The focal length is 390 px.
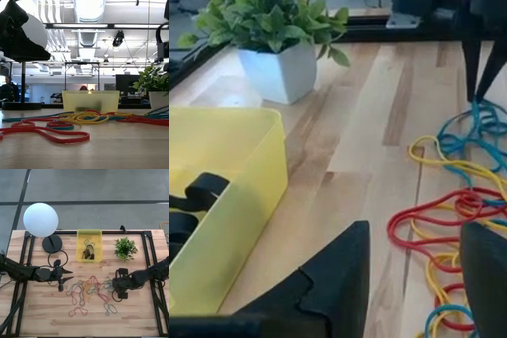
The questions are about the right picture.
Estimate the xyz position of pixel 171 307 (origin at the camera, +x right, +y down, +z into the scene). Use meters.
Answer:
(-0.087, 0.073, 0.212)

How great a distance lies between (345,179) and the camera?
0.342m

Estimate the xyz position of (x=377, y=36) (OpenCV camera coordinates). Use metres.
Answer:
(0.061, -0.204, 0.587)

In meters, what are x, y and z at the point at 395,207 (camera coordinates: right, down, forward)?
(0.046, 0.030, 0.305)

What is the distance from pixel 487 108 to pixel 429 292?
0.777 feet

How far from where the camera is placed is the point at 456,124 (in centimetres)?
38.5

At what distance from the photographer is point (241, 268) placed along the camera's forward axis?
0.281 m

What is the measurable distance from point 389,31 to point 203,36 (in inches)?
10.91

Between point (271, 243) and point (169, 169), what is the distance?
6.36 inches

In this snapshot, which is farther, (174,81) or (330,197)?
(174,81)

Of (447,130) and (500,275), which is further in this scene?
(447,130)

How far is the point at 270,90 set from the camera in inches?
18.29

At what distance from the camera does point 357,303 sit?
8.2 cm

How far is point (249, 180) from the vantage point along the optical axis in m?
0.280

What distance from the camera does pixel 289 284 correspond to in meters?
0.070

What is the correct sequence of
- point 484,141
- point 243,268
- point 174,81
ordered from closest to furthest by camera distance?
point 243,268 < point 484,141 < point 174,81

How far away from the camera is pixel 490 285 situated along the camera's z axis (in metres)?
0.080

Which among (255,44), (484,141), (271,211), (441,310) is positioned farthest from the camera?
(255,44)

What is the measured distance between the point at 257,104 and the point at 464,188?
0.922 ft

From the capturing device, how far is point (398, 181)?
0.328m

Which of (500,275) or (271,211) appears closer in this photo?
(500,275)

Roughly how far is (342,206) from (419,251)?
79 millimetres

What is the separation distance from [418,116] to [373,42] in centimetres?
23.4
